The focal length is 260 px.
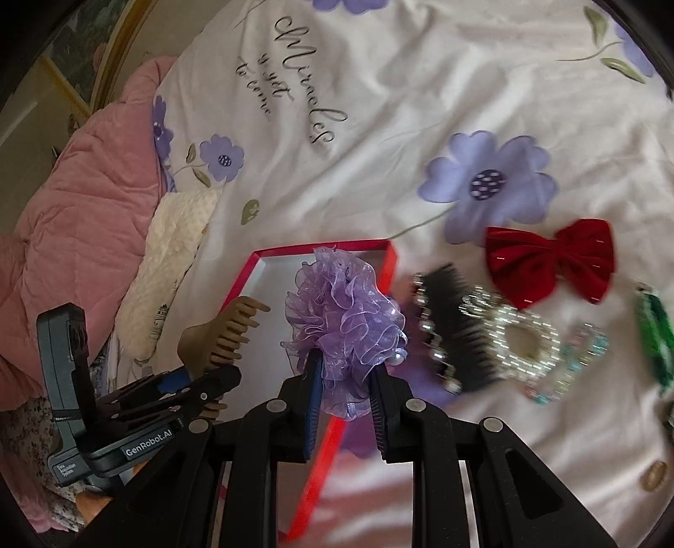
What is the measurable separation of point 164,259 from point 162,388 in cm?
45.9

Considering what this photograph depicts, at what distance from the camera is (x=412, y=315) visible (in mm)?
219

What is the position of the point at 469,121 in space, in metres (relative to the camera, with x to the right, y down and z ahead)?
(0.158, -0.210, 0.248)

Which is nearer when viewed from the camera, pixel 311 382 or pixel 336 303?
pixel 311 382

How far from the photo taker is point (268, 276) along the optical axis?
0.345m

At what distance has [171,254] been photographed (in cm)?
50.7

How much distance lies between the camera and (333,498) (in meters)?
0.154

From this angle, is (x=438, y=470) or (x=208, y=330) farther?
(x=208, y=330)

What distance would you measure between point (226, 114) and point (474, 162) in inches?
18.52

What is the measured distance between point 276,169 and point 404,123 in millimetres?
251

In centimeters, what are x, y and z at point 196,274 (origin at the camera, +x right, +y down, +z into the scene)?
(-28.8, -2.7, 44.9)

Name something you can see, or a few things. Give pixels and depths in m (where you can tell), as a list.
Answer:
- purple ruffled scrunchie (343,303): 0.120 m
- pearl bracelet (518,337)
- pink quilt (84,202)
- red velvet bow (552,261): 0.155 m
- green clip (657,337)
- gold ring (653,474)

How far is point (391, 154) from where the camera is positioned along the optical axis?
1.005ft

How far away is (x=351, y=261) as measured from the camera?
0.419 ft

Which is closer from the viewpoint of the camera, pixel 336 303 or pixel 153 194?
pixel 336 303

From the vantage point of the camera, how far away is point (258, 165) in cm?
46.9

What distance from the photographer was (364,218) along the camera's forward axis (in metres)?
0.297

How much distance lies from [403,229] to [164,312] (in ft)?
1.616
